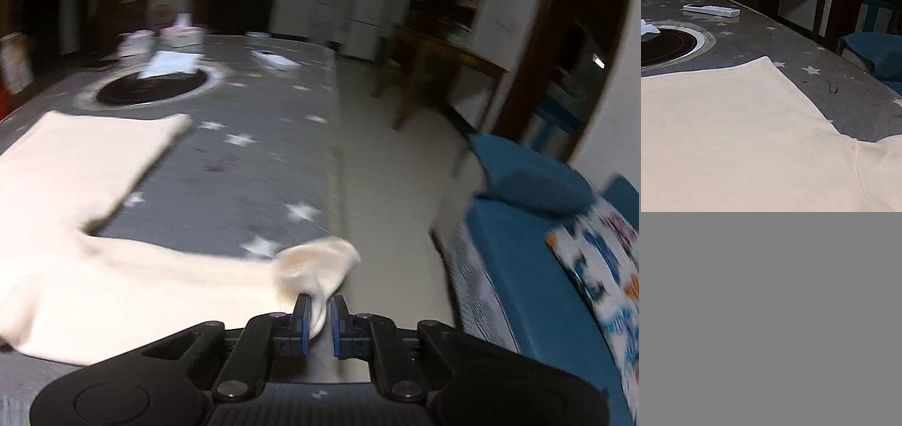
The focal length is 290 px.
Question: What's the distance to the cream shirt @ (692, 149) from the camera position?
Answer: Approximately 22.9 cm

Question: How far is the table @ (692, 18) from me, looking through this camera?
Answer: Approximately 66.2 cm

Question: please estimate depth for the blue sofa @ (889, 56)
Answer: Approximately 121.0 cm

Question: Depth of the flat white remote @ (711, 10) from the viewer?
Answer: Approximately 69.3 cm

Question: what is distance of the spot at pixel (659, 162) to the camera
Answer: Approximately 20.8 cm

Question: In this picture, how far from the camera is the spot at pixel (771, 144)?
Answer: Approximately 24.7 cm

Question: From the blue sofa @ (889, 56), how far is the table @ (692, 18)?
Answer: Approximately 89.8 cm

